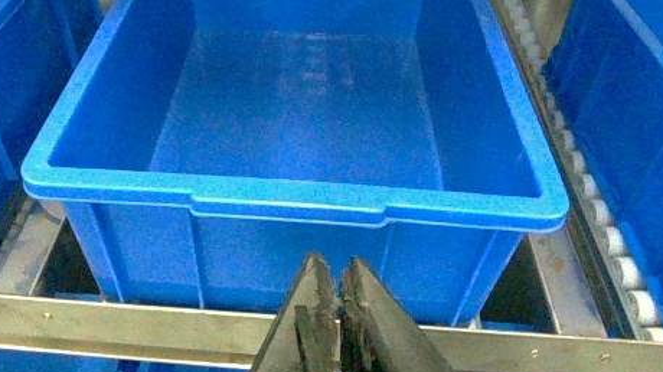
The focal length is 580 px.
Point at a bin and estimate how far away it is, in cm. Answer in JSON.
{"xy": [296, 84], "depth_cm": 72.3}
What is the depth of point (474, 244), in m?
0.379
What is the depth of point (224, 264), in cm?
42.0
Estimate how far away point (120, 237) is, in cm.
41.3
